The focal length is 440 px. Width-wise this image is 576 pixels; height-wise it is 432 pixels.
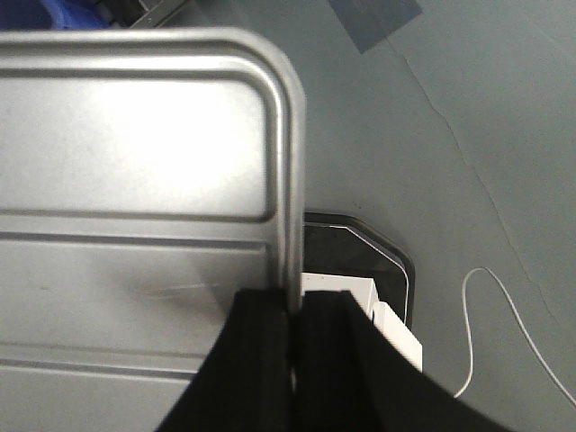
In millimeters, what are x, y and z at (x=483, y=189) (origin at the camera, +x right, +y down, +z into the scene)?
(402, -26, 915)

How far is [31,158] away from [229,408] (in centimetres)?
9.0

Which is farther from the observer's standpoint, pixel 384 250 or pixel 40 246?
pixel 384 250

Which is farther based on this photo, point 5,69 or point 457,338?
point 457,338

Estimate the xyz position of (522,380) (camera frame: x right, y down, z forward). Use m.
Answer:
(0.529, 0.405, 1.008)

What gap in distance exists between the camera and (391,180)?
93.4 centimetres

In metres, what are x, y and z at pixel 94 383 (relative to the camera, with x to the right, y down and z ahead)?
(-0.060, 0.056, 0.137)

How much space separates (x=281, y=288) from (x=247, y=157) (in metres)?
0.04

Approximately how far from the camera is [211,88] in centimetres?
11.1

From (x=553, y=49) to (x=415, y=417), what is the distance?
1053 millimetres

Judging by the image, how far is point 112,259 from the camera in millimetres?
121

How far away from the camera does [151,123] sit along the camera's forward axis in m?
0.11

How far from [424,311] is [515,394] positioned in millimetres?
282

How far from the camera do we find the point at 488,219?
0.92 m

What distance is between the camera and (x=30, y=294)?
126mm

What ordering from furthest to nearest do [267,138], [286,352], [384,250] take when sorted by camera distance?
[384,250] → [267,138] → [286,352]

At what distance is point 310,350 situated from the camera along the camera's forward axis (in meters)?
0.09

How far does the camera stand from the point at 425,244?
0.97 meters

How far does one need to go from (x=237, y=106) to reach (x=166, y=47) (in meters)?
0.02

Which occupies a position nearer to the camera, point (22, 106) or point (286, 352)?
point (286, 352)

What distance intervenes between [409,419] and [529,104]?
998 millimetres

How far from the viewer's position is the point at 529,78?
0.90m

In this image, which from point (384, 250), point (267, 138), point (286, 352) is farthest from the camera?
point (384, 250)
